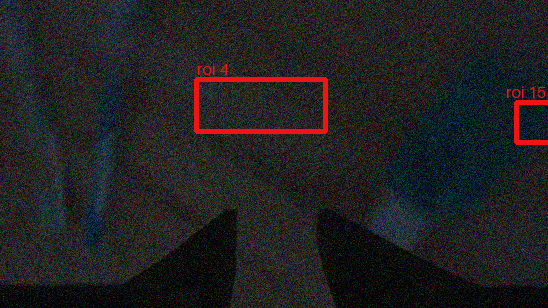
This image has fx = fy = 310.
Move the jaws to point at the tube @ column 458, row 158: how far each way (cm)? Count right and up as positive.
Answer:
[8.4, 1.2]
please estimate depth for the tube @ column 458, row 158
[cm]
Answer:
13.6
